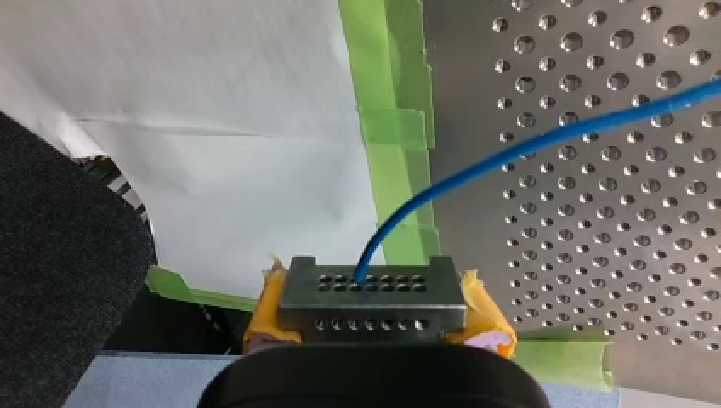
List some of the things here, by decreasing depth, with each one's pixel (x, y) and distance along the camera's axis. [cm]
green tape: [165, 283], 54.2 cm
green tape: [580, 364], 37.1 cm
white paper sheet: [235, 124], 35.1 cm
green tape: [385, 38], 25.7 cm

